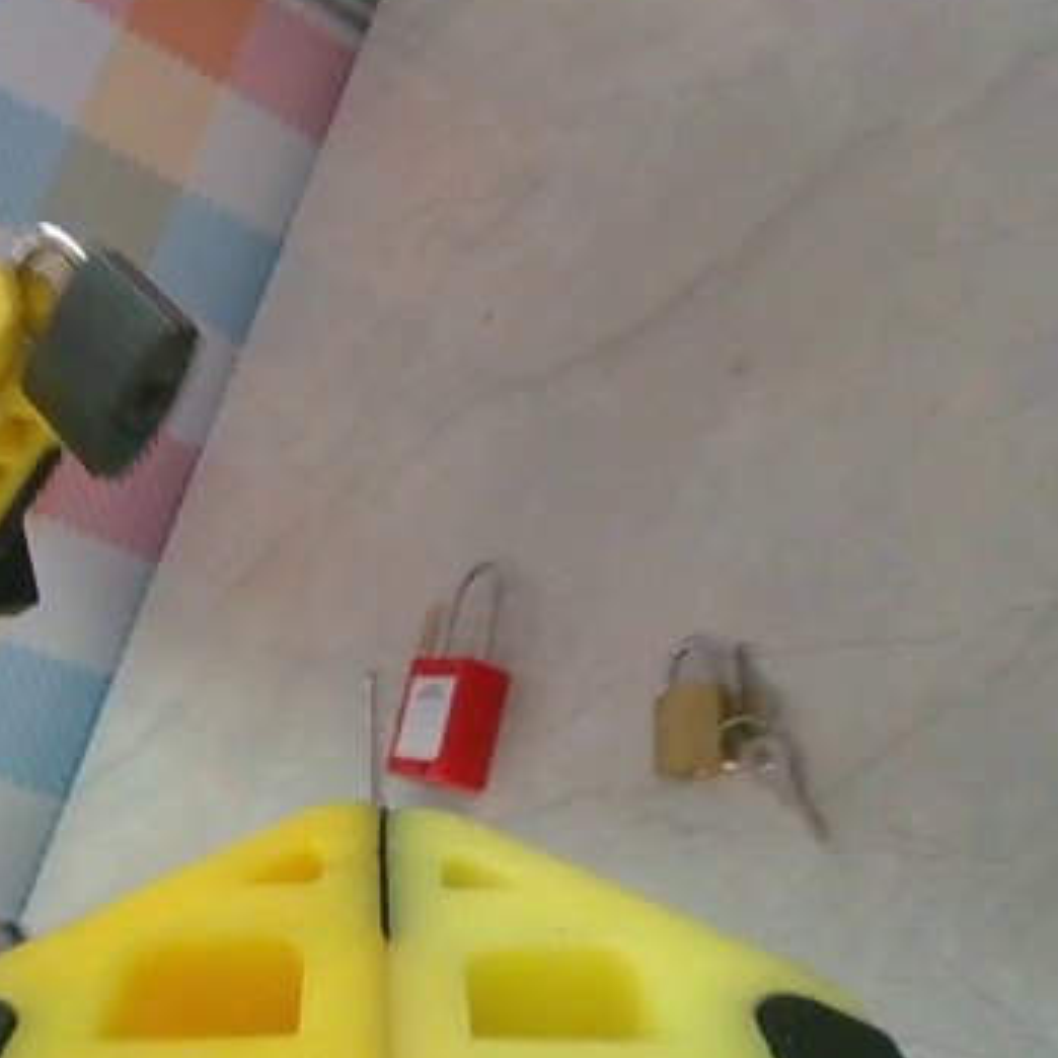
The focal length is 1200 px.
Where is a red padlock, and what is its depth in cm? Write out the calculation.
Pixel: (442, 743)
Edges: (412, 663), (507, 685)
Size in the image = sqrt((507 - 412)^2 + (685 - 663)^2) = 98 px
Real size ≈ 3.8 cm
Distance from the camera = focal length * real size / size in the image = 1200 * 3.8 / 98 = 46.5 cm
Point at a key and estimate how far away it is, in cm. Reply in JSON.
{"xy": [764, 752], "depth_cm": 33.2}
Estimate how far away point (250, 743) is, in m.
0.595
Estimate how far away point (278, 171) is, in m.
0.926
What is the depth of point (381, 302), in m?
0.679
